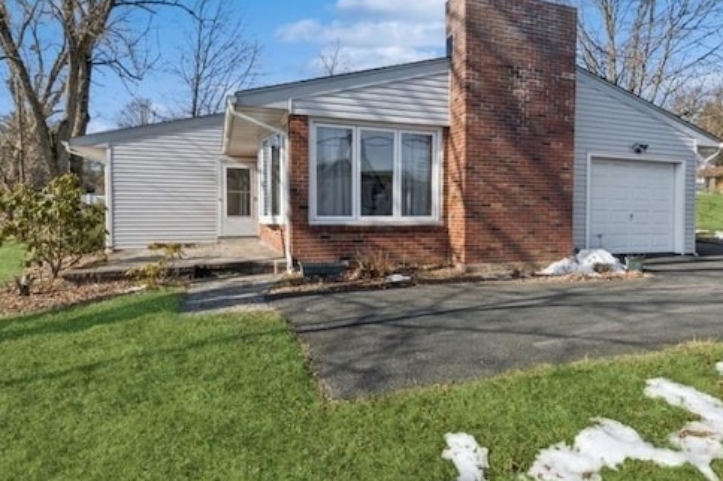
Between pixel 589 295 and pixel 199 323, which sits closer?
pixel 199 323

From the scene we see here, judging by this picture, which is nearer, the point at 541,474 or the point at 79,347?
the point at 541,474

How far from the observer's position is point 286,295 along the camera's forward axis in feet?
23.5

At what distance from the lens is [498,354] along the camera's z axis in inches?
180

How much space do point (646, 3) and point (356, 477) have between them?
2280cm

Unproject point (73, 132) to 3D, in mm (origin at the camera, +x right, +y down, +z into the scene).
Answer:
(-10440, -3984, 20373)

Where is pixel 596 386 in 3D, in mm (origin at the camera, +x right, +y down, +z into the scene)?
(1711, 1057, 3827)

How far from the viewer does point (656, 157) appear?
10907 millimetres

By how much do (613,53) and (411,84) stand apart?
16.3 meters

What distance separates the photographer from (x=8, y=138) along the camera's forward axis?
31.9 meters

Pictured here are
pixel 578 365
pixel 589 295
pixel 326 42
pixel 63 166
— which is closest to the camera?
pixel 578 365

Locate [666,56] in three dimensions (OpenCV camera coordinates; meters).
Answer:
(12.15, -7.34, 20.17)

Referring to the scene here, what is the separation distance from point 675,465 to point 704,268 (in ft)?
26.3

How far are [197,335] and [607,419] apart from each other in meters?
3.73

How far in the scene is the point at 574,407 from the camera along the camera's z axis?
357 cm

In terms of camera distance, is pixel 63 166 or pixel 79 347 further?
pixel 63 166

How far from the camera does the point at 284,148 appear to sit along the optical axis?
9310mm

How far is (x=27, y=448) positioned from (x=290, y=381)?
1.71 m

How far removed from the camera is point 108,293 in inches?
316

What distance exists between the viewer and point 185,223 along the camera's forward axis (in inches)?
584

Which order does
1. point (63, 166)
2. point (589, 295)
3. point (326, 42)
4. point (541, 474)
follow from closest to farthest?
point (541, 474) < point (589, 295) < point (63, 166) < point (326, 42)

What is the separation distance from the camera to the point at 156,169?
14.5 m

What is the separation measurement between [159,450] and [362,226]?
18.7ft
